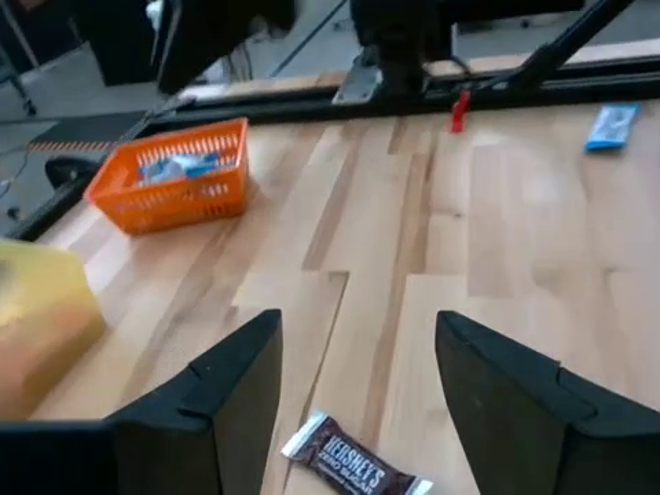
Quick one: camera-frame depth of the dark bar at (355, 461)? 8.9 inches, roughly.
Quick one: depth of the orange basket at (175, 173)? 17.0 inches, roughly.
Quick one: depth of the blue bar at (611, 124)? 17.0 inches, roughly.
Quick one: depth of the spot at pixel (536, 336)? 10.8 inches, roughly.
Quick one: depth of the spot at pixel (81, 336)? 12.8 inches, roughly.
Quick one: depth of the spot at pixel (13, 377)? 11.0 inches, roughly.
